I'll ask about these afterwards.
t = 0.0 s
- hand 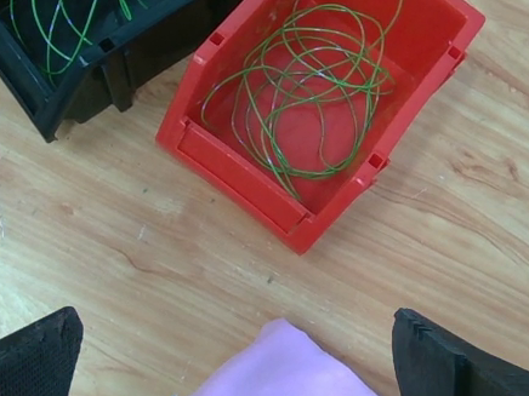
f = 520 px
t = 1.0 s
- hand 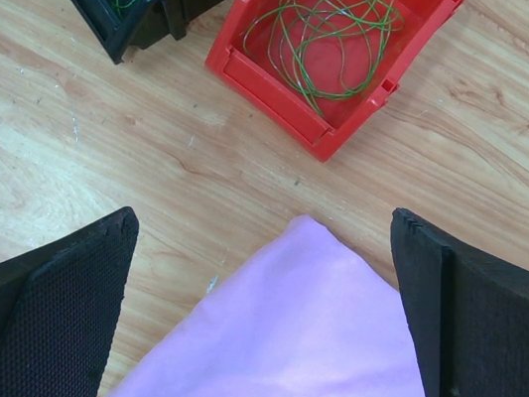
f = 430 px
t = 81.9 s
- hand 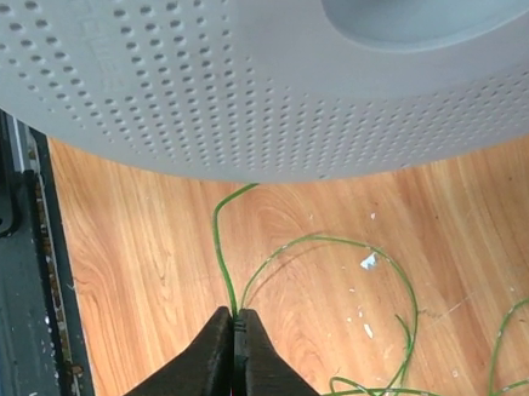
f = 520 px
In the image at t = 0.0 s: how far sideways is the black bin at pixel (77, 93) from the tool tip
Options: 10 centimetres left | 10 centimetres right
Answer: 10 centimetres left
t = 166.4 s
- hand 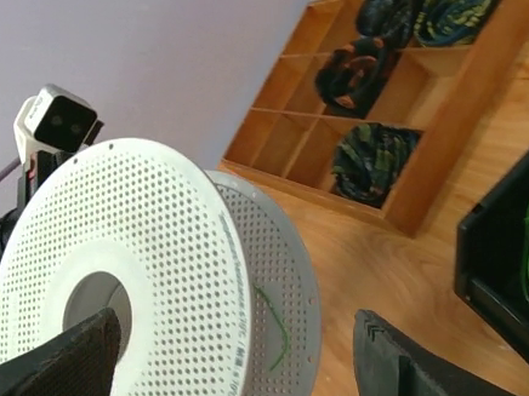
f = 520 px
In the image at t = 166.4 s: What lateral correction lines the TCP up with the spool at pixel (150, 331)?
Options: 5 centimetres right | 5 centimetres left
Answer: 5 centimetres left
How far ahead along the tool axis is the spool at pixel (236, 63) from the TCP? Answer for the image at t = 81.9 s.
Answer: 2 centimetres
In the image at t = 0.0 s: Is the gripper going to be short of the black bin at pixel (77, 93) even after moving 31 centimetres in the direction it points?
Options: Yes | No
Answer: No
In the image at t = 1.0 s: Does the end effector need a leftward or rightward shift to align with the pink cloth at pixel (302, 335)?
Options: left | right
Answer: right
